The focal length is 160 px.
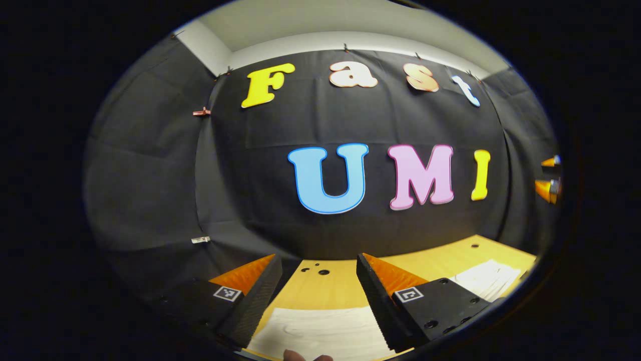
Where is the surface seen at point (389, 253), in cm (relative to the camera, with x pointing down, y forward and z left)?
(43.6, 73.0, -37.7)

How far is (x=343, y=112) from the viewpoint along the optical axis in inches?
25.84

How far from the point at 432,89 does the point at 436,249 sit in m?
1.068

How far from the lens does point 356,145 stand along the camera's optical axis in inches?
26.44

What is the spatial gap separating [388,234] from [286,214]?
20.66 inches

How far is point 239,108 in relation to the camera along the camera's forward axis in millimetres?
722

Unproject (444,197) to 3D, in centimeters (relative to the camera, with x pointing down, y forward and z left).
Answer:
(8.4, 63.4, -64.0)

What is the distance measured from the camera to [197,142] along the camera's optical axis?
736 mm

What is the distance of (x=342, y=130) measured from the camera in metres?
0.668

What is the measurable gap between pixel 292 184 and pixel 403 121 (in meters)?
0.628

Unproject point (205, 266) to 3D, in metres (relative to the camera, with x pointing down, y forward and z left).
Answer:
(0.579, 0.657, 0.693)

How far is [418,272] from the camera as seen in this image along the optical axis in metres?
0.546

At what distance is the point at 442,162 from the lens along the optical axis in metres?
0.614

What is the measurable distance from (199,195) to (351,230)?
0.867 metres

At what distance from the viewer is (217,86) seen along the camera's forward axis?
2.481ft

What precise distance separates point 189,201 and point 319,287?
0.841m

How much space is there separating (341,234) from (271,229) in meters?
0.360

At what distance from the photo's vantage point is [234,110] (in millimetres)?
729
